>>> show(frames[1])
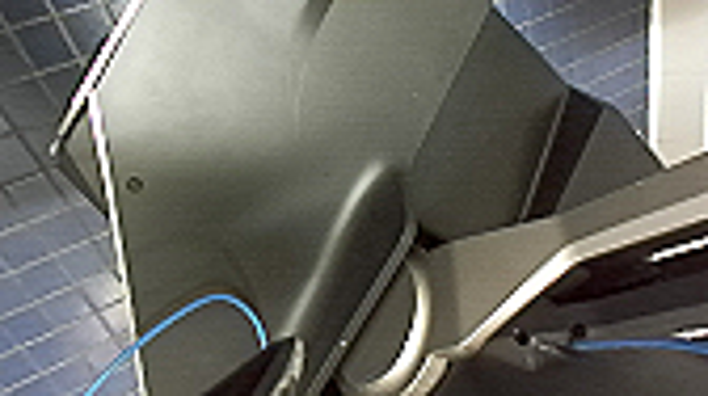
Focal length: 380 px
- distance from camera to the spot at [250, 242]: 278 mm
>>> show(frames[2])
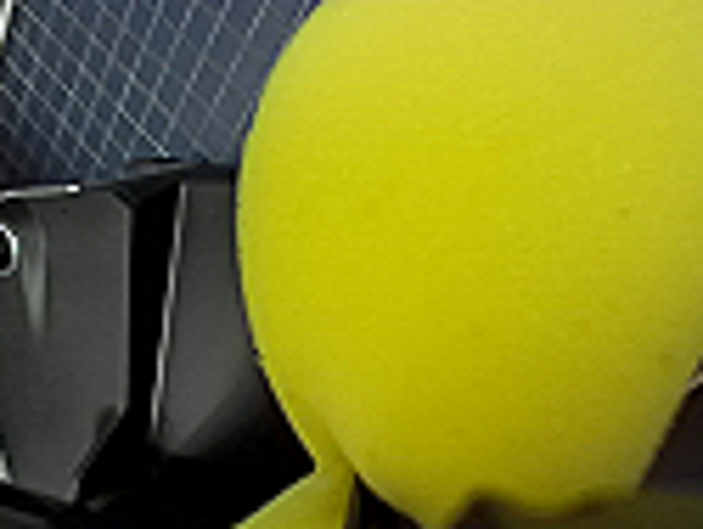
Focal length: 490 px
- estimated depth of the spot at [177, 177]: 441 mm
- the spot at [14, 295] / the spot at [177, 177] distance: 212 mm
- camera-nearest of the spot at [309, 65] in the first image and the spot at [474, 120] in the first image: the spot at [309, 65] in the first image
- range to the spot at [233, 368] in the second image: 395 mm
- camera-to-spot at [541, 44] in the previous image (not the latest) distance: 691 mm
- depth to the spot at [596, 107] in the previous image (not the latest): 416 mm
